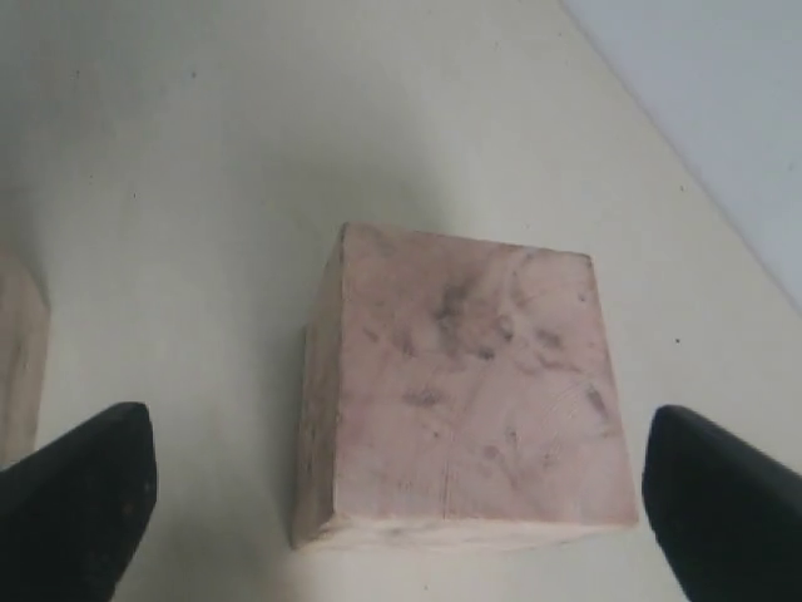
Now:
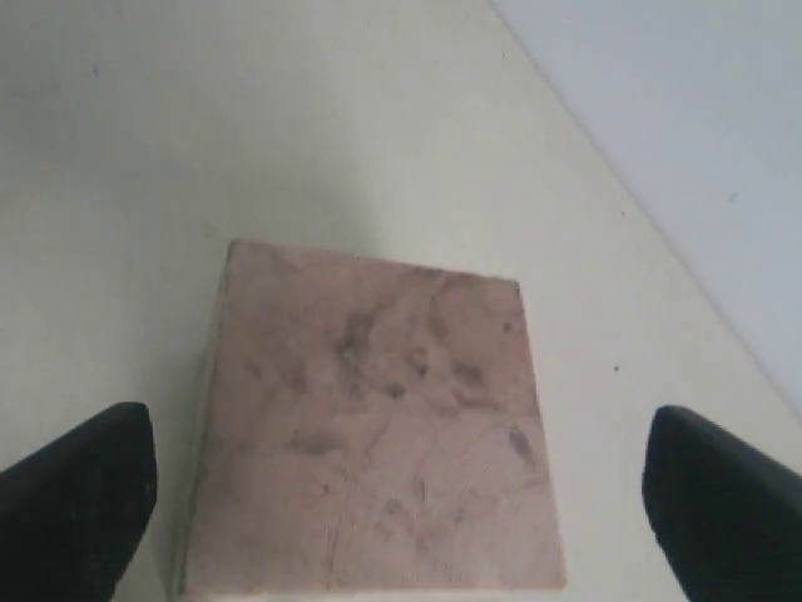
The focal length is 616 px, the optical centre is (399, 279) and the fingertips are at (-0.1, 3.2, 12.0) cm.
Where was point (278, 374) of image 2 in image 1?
[391, 339]
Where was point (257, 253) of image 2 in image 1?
[364, 234]
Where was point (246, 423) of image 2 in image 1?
[369, 379]
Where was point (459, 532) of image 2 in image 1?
[546, 474]
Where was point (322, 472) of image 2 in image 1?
[432, 421]
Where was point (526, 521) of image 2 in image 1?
[603, 466]
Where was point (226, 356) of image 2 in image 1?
[348, 324]
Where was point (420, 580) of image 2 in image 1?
[516, 512]
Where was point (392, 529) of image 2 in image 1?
[491, 471]
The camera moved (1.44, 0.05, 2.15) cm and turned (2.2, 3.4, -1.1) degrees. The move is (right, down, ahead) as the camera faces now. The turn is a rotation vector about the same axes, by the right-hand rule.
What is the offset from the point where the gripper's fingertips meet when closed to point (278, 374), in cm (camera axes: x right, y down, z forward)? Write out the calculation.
Match in image 1: (391, 339)
Lens distortion: small
With the camera's turn undone = (391, 339) rotated by (-2.2, -3.4, 1.1) degrees = (353, 363)
Disparity in x = 353 - 278 = 75 px
Pixels from centre = 353 - 399 = -46 px
Depth = (focal length * move right - pixels from centre * move ahead) / disparity = (616 * 1.44 - (-46) * 2.15) / 75 = (887.04 - (-98.9)) / 75 = 985.94 / 75 = 13.1 cm
Right of the camera = (x - centre x) * depth / focal length = (278 - 399) * 13.1 / 616 = -2.6 cm
Down from the camera = (y - centre y) * depth / focal length = (374 - 279) * 13.1 / 616 = 2.0 cm
From the fingertips = (right, down, depth) - fingertips = (-2.6, 2.0, 13.1) - (-0.1, 3.2, 12.0) = (-2.5, -1.2, 1.1) cm
Between the fingers? maybe
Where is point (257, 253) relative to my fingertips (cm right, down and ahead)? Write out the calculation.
Match in image 1: (364, 234)
Lens distortion: small
With the camera's turn undone = (364, 234) rotated by (-2.2, -3.4, 1.1) degrees = (328, 257)
Disparity in x = 328 - 257 = 71 px
Pixels from centre = 328 - 399 = -71 px
Depth = (focal length * move right - pixels from centre * move ahead) / disparity = (616 * 1.44 - (-71) * 2.15) / 71 = (887.04 - (-152.65)) / 71 = 1039.69 / 71 = 14.6 cm
Right of the camera = (x - centre x) * depth / focal length = (257 - 399) * 14.6 / 616 = -3.4 cm
Down from the camera = (y - centre y) * depth / focal length = (253 - 279) * 14.6 / 616 = -0.6 cm
From the fingertips = (right, down, depth) - fingertips = (-3.4, -0.6, 14.6) - (-0.1, 3.2, 12.0) = (-3.3, -3.8, 2.6) cm
Between the fingers? no
